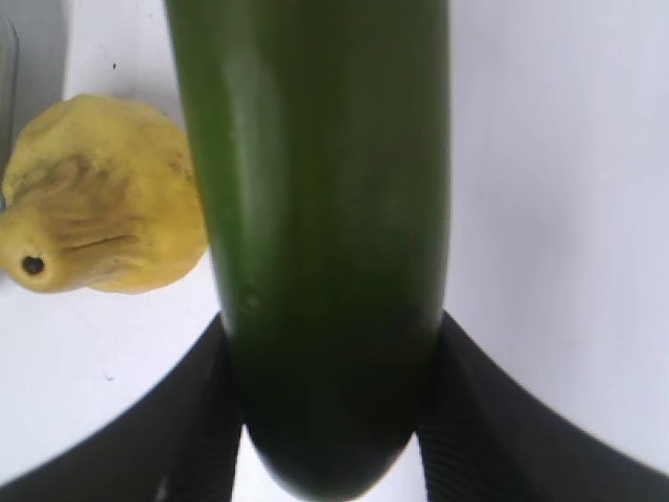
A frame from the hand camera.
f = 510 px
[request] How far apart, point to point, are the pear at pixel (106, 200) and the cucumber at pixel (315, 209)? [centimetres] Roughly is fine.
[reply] 10
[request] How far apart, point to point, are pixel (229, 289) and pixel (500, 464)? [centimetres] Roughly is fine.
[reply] 5
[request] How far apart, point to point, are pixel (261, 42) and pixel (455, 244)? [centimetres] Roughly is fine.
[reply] 16
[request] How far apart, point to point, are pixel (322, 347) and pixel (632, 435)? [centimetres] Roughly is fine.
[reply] 19
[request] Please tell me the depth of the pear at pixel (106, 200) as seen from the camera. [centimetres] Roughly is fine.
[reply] 15
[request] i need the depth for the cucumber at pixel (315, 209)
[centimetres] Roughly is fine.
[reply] 8
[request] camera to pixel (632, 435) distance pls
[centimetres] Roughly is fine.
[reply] 22
